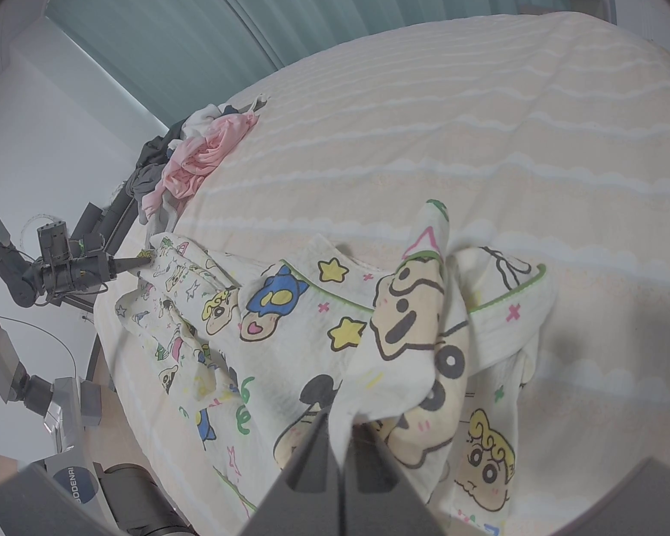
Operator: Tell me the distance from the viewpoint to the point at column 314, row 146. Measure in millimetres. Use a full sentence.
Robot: The point at column 314, row 146 lies at roughly 301 millimeters from the camera.
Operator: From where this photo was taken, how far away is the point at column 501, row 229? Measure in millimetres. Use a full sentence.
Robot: From the lens, the point at column 501, row 229 is about 135 millimeters away.
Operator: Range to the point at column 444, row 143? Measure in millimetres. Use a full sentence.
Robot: Seen from the camera, the point at column 444, row 143 lies at a depth of 196 millimeters.
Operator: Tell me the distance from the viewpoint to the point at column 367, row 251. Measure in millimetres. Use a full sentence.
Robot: The point at column 367, row 251 has a depth from the camera of 179 millimeters.
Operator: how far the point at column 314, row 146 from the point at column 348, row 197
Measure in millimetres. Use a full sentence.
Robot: A straight line from the point at column 314, row 146 to the point at column 348, row 197 would be 141 millimeters long.
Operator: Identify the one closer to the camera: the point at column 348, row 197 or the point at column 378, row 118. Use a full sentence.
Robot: The point at column 348, row 197 and the point at column 378, row 118 differ in depth, and the closer of them is the point at column 348, row 197.
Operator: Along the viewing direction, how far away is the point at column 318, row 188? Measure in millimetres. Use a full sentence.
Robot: The distance between the lens and the point at column 318, row 188 is 246 millimeters.
